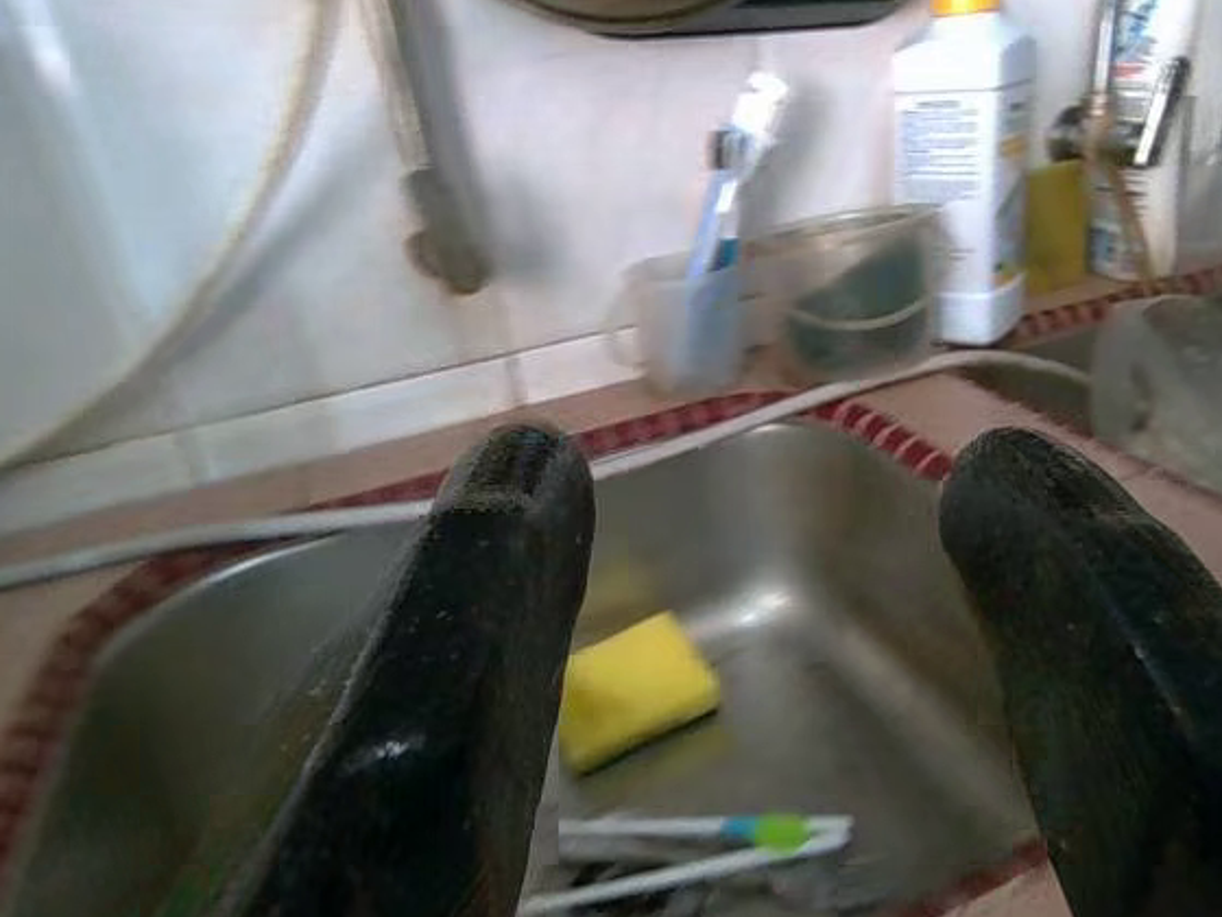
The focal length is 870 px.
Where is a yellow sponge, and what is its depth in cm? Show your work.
Pixel: (638, 686)
Edge pixels: (600, 640), (650, 742)
Apparent span = √((650 - 600)² + (742 - 640)²) = 114 px
Physical span ≈ 6.8 cm
Distance = focal length × physical span / apparent span = 870 × 6.8 / 114 = 51.9 cm
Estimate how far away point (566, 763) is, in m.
0.48
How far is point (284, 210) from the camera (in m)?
0.47
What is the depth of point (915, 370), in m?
0.53
